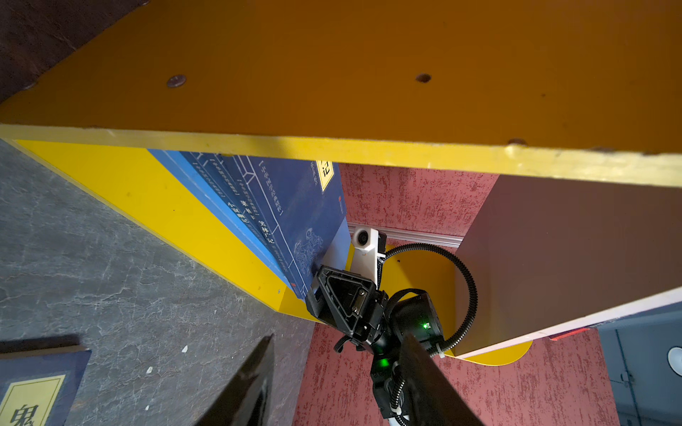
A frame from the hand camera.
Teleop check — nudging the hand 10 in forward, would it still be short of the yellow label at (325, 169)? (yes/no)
No
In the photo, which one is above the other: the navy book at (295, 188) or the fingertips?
The navy book at (295, 188)
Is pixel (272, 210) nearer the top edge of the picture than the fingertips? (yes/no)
Yes
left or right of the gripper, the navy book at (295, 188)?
Left
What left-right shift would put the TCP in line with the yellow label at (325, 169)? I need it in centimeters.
Left 1.1 cm
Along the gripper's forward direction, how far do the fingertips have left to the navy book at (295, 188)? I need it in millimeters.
Approx. 141 mm
